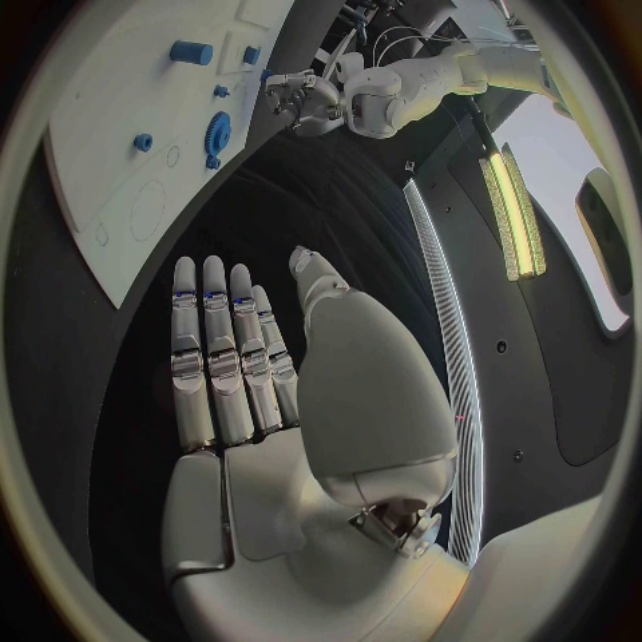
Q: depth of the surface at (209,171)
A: I'd estimate 9.9 inches.
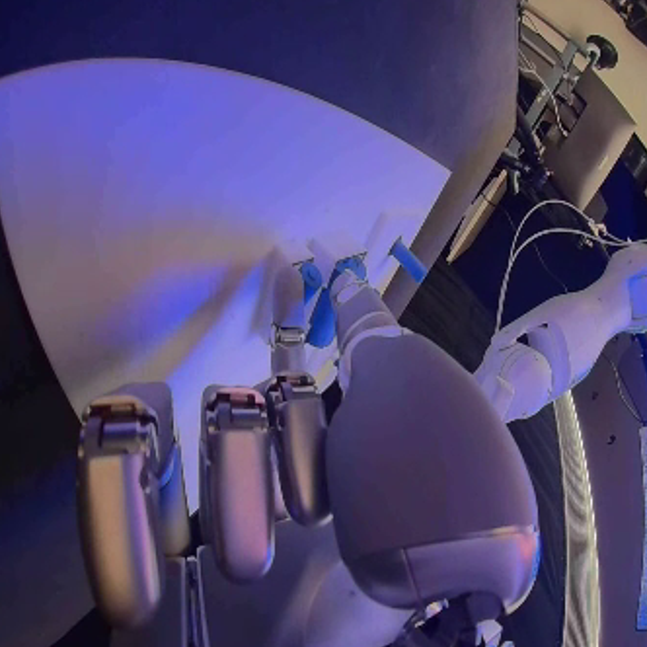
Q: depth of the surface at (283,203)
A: I'd estimate 4.8 inches.
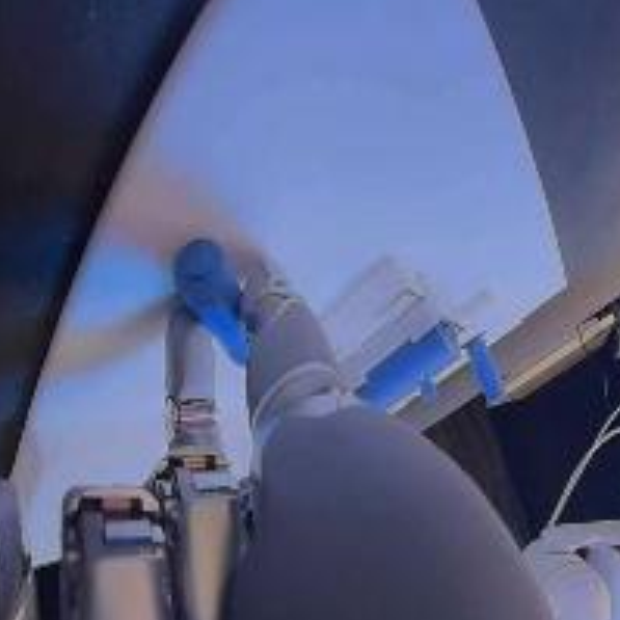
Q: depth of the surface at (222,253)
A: I'd estimate 4.5 inches.
